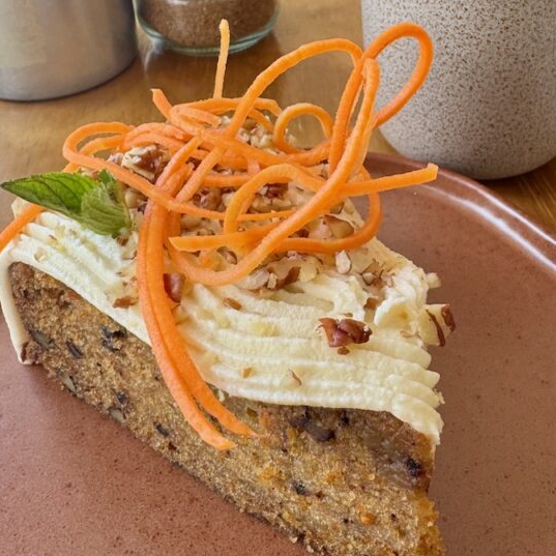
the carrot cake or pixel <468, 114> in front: the carrot cake
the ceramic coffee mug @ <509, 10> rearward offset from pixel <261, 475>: 1.8 in
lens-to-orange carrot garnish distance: 11.7 in
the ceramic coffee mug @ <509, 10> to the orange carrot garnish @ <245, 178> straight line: 3.8 in
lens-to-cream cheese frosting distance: 11.1 in
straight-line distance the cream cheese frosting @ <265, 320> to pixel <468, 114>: 4.4 in
